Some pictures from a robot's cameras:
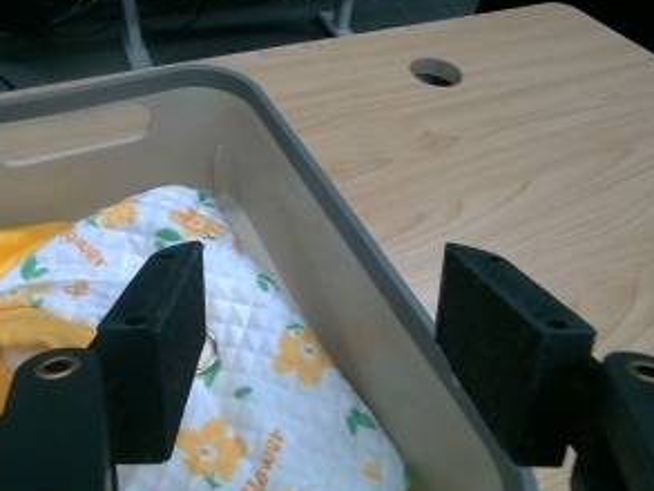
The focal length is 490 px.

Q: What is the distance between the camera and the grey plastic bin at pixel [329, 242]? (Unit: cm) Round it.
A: 22 centimeters
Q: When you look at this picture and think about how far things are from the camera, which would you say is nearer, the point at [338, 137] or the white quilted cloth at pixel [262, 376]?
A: the white quilted cloth at pixel [262, 376]
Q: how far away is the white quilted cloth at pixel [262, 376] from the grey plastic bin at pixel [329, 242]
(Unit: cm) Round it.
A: 7 centimeters
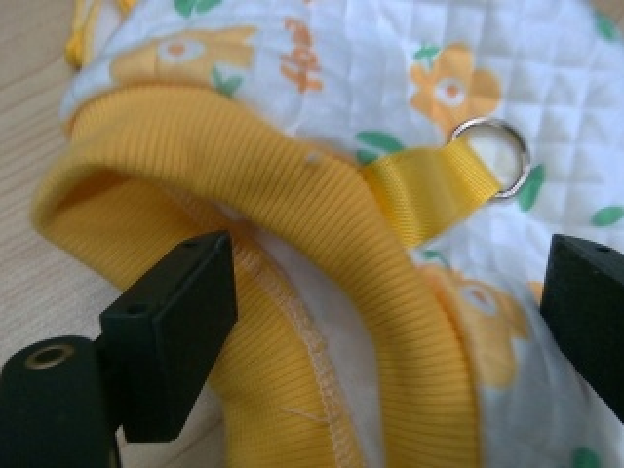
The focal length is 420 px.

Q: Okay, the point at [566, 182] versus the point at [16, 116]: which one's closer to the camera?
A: the point at [566, 182]
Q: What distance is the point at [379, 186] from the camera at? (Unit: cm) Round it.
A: 9 centimeters
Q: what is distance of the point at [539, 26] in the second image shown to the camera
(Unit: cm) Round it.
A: 12 centimeters
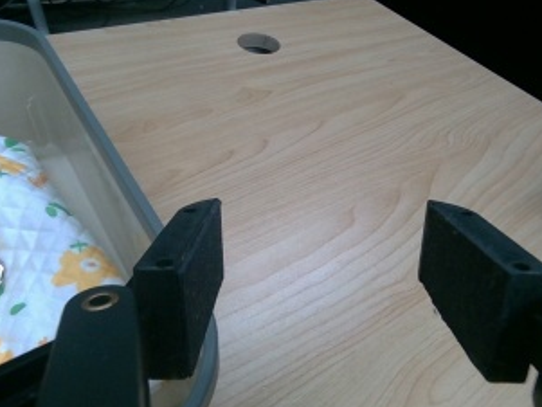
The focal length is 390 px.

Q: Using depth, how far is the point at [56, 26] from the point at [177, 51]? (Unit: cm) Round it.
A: 157 centimeters
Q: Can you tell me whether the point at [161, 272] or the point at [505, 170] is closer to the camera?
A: the point at [161, 272]
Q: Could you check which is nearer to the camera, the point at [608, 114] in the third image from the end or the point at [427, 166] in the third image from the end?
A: the point at [427, 166] in the third image from the end
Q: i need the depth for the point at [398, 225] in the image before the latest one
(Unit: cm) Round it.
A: 8 centimeters
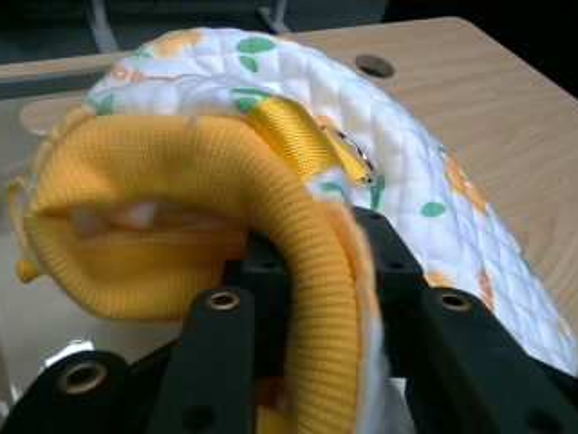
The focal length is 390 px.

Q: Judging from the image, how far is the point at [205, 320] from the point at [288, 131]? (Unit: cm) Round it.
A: 4 centimeters
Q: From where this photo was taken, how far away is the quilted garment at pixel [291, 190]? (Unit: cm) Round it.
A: 8 centimeters
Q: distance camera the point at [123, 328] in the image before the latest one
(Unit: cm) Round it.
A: 6 centimeters
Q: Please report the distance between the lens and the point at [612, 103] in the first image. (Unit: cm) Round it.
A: 47 centimeters
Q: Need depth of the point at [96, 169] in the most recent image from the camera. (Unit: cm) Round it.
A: 8 centimeters
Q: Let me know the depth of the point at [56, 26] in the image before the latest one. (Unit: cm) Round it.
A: 165 centimeters
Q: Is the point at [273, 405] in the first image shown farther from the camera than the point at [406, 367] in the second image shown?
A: yes
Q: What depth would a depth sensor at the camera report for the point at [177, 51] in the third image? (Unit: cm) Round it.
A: 42 centimeters
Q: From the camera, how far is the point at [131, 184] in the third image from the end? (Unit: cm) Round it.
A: 10 centimeters
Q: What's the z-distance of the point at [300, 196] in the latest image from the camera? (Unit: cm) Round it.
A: 8 centimeters
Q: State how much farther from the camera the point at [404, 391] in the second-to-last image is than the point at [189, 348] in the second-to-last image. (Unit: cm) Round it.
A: 13 centimeters
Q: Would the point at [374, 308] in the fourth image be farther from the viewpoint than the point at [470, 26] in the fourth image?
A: no
